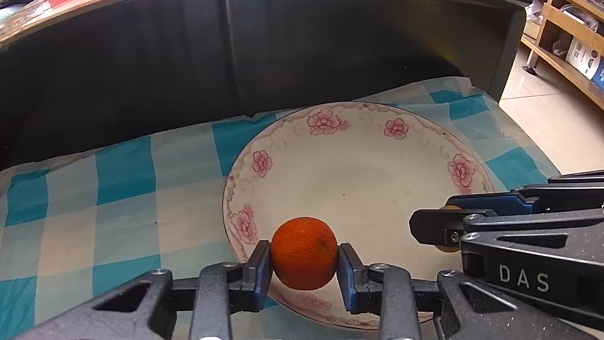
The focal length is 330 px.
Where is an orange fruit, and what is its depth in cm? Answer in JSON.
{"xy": [302, 246], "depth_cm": 13.3}
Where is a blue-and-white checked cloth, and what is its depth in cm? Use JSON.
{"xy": [67, 228], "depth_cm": 21.0}
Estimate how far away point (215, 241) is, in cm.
21.5
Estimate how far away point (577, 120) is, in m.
0.825
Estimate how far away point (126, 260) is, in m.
0.199
